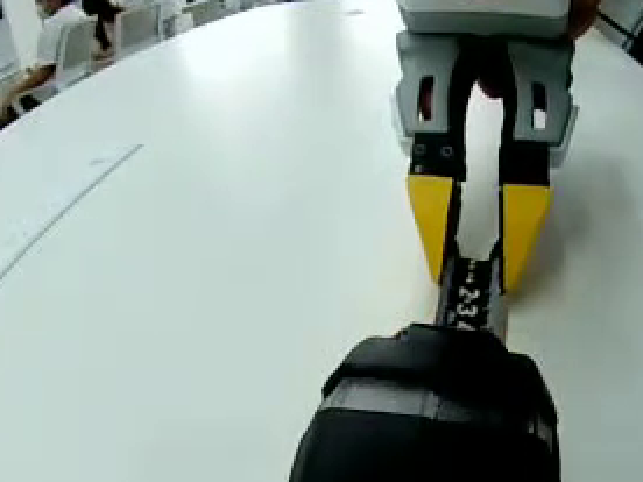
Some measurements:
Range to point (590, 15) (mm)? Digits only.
231
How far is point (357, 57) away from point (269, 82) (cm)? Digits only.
14.7
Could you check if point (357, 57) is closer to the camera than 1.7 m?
Yes.
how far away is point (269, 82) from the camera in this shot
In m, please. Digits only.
0.611
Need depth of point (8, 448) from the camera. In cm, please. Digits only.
19.0
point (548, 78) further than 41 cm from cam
No.
